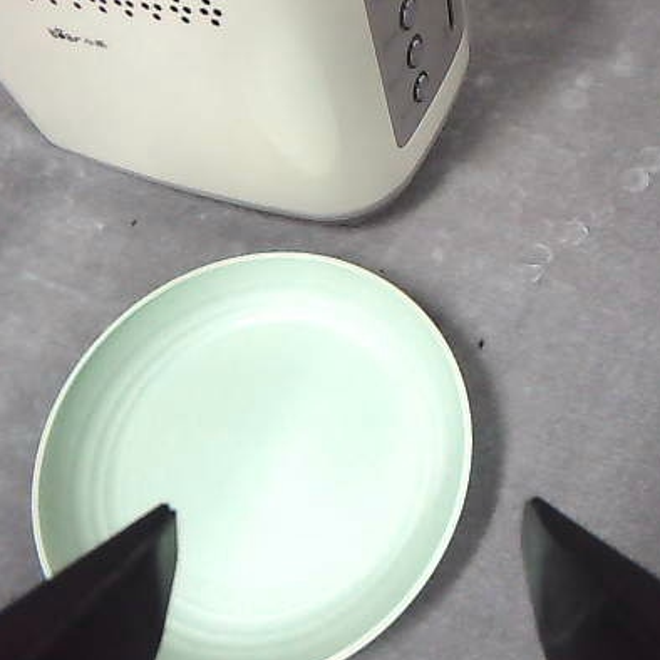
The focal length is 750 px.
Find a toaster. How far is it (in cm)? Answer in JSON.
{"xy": [270, 77], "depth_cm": 30.3}
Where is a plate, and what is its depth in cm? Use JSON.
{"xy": [277, 396], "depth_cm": 36.2}
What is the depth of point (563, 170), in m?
0.392
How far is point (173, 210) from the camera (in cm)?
43.6
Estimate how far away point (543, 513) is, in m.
0.115
